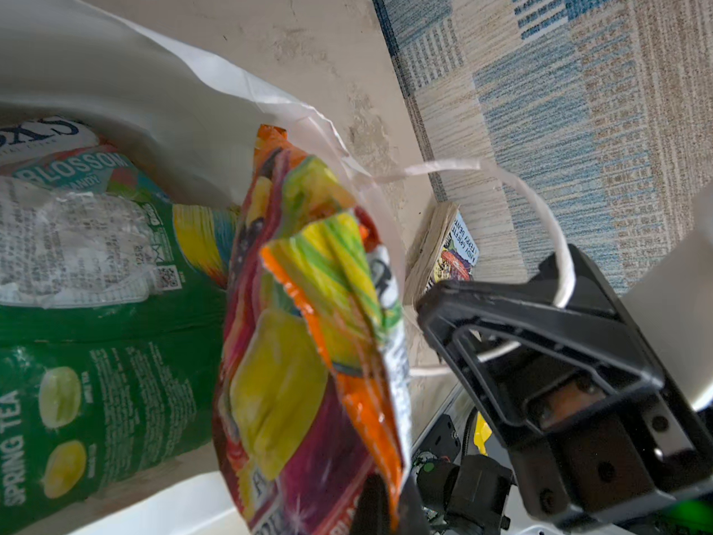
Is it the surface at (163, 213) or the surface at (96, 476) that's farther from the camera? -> The surface at (163, 213) is further away.
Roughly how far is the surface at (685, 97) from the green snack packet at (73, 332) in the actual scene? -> Close to 596 mm.
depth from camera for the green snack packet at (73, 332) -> It's roughly 154 mm from the lens.
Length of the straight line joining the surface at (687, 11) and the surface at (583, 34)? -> approx 105 mm
